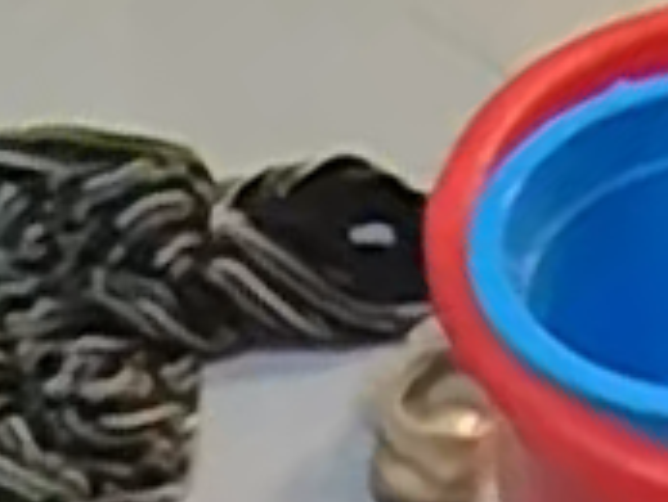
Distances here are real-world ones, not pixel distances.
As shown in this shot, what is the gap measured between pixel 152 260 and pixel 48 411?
0.118 m

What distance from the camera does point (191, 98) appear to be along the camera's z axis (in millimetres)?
2345

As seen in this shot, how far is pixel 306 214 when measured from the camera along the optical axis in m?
1.355

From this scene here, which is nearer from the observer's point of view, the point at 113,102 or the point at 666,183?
the point at 666,183

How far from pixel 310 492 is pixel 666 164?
1.148 feet

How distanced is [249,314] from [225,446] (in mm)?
80

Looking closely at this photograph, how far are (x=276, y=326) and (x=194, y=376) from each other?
0.053 meters

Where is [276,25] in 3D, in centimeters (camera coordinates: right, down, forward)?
(-5.9, -23.1, 235.3)

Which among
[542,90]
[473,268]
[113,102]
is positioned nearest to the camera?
[473,268]

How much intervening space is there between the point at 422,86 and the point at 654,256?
1416mm

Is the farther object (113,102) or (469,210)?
(113,102)

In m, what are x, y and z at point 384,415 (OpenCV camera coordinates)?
(0.026, 0.086, 1.191)

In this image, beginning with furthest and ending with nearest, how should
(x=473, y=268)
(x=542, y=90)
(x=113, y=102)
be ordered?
(x=113, y=102) → (x=542, y=90) → (x=473, y=268)

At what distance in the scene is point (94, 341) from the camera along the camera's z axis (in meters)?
1.223

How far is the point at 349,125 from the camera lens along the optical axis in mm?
2354

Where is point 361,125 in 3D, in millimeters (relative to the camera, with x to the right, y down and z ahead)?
(28, -128, 2352)

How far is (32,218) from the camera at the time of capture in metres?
1.293

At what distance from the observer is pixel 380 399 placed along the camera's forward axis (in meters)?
1.192

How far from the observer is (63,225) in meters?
1.290

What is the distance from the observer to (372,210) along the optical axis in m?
1.349

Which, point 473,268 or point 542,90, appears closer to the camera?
point 473,268

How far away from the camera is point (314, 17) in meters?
2.365
